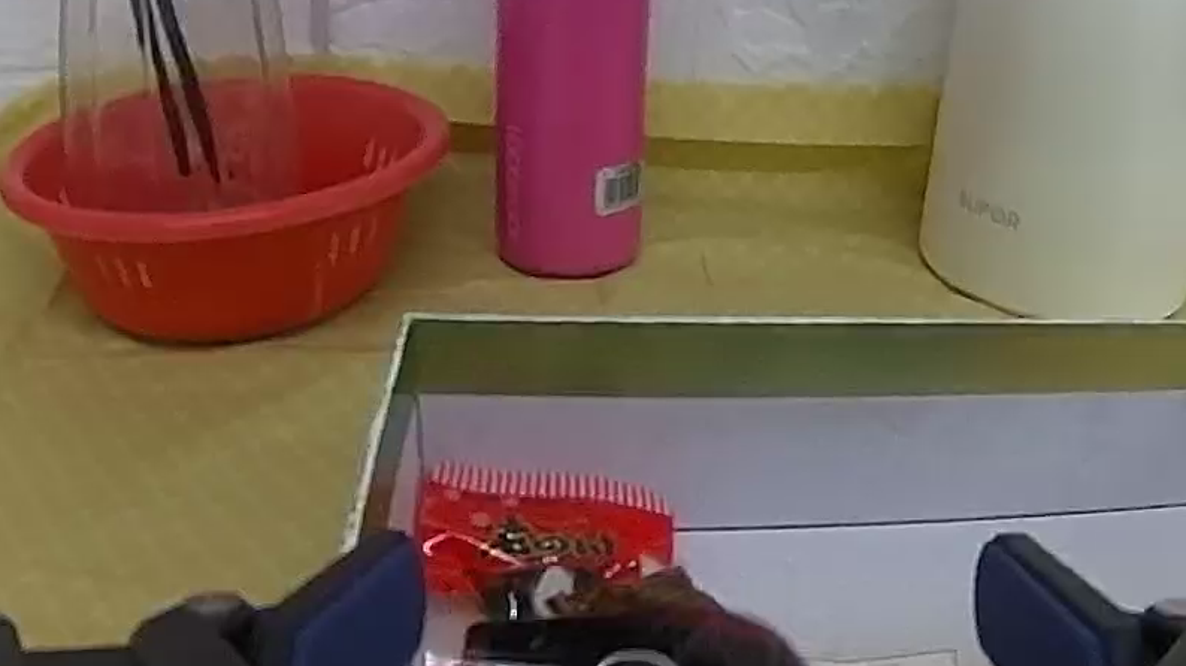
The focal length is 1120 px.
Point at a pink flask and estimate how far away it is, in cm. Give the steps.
Position in the image: (577, 33)
Edge pixels: (494, 29), (648, 34)
Span in the image = sqrt((648 - 494)^2 + (34 - 29)^2) = 154 px
Physical span ≈ 6.1 cm
Depth = focal length * physical span / span in the image = 1120 * 6.1 / 154 = 44.4 cm
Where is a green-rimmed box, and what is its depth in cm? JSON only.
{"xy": [840, 341], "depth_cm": 28.6}
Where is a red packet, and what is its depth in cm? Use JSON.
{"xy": [539, 529], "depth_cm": 27.6}
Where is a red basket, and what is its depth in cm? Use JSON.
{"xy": [226, 215], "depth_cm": 33.6}
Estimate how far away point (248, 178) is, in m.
0.394
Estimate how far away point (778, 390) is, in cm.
29.0
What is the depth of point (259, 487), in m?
0.305
